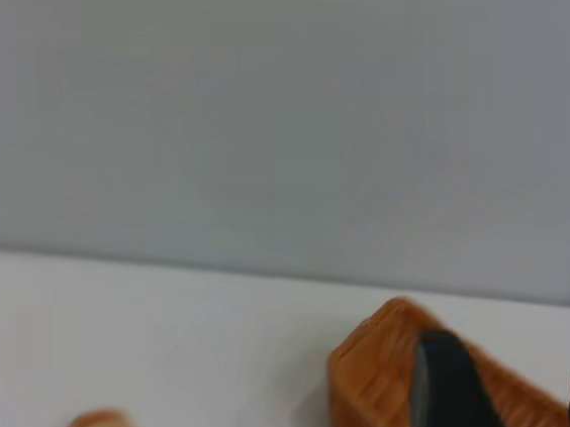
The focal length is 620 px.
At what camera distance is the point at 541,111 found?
76.7 cm

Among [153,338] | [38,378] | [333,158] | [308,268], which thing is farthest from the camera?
[308,268]

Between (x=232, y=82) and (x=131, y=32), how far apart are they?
0.378 ft

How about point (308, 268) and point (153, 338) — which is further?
point (308, 268)

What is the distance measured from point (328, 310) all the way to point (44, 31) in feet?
1.537

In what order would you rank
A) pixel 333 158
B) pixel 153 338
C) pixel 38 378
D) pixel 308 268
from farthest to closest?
pixel 308 268 → pixel 333 158 → pixel 153 338 → pixel 38 378

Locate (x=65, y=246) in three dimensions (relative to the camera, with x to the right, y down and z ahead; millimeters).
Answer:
(-273, 42, 772)

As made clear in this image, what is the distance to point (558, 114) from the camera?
77.4cm

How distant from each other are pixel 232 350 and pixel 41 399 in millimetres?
210

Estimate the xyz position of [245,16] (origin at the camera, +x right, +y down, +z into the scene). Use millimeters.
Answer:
(-41, -200, 638)

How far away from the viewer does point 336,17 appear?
2.145 feet

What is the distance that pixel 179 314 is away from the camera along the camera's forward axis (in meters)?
0.715

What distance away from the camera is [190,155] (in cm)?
72.9

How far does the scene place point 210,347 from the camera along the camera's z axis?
2.256 feet

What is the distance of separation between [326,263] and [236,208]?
166 millimetres

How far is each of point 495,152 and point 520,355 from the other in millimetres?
293

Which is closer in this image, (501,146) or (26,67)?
(26,67)

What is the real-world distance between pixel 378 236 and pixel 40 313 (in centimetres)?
44.1

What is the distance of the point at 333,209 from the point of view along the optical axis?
0.810 metres

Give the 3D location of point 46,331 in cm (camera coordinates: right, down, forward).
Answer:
(-24.3, 12.1, 63.1)

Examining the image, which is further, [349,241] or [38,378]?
[349,241]

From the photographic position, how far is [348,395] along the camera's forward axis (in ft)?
1.951

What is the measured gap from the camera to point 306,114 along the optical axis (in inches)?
28.31
